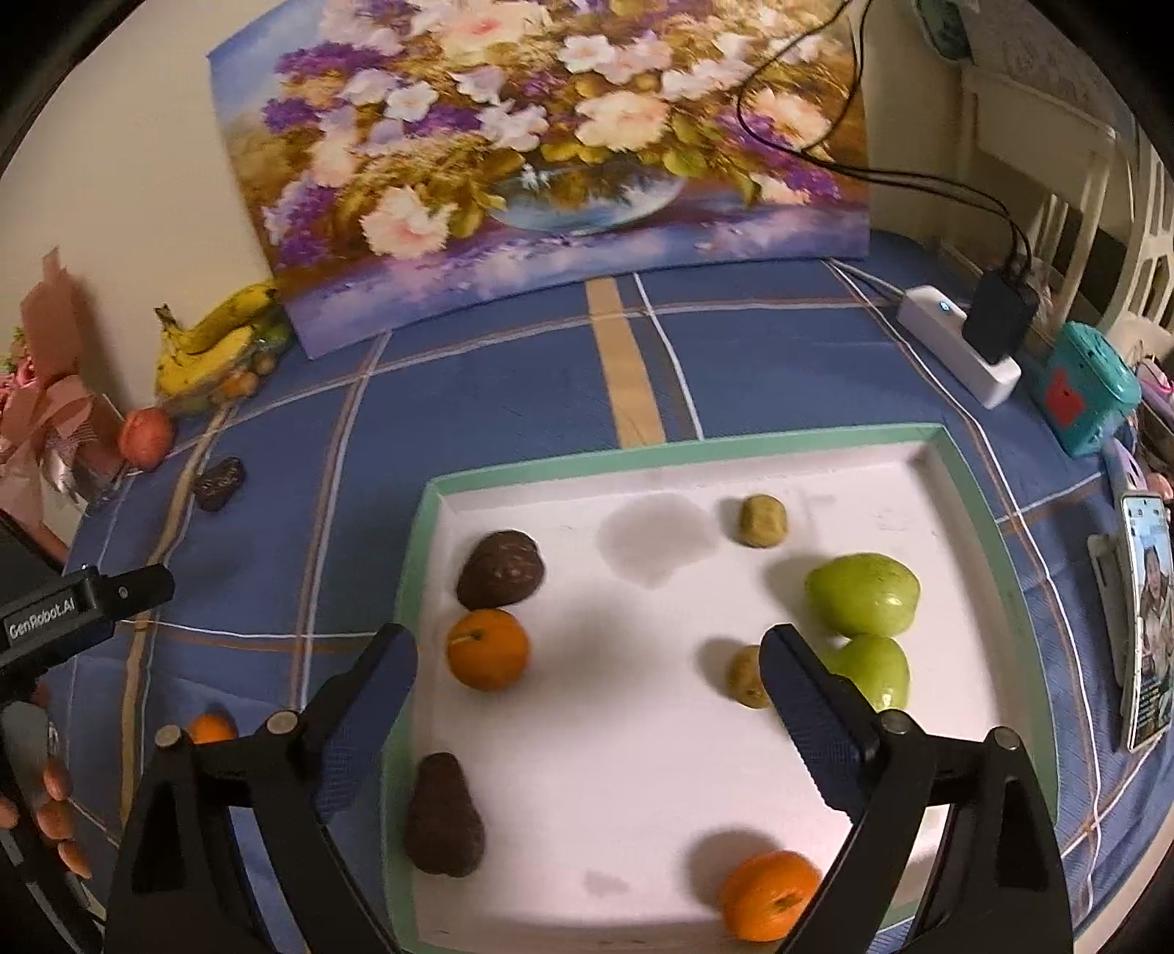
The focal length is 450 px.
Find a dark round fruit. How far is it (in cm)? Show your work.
Location: (501, 569)
Endpoints: (490, 533), (505, 606)
Size in the image = sqrt((505 - 490)^2 + (606 - 533)^2) = 75 px
Actual size ≈ 3.3 cm
Depth = focal length * actual size / size in the image = 450 * 3.3 / 75 = 19.8 cm
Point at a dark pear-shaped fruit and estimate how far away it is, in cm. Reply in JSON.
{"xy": [442, 819], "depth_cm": 13.4}
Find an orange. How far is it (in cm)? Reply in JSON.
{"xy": [489, 650], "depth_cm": 17.0}
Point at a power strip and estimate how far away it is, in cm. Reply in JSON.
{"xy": [954, 353], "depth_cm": 24.2}
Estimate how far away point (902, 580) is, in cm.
14.8
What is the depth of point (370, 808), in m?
0.160
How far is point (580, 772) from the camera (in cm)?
16.1
